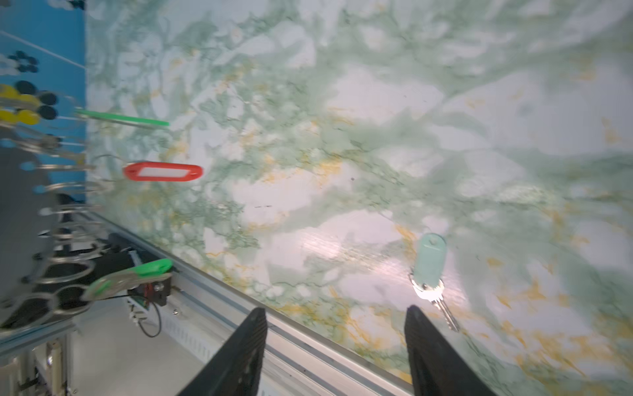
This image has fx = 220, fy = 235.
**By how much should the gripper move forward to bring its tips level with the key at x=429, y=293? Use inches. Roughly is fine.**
3 inches

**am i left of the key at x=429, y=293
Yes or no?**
Yes

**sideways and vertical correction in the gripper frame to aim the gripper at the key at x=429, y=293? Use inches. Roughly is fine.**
3 inches to the right; 3 inches down

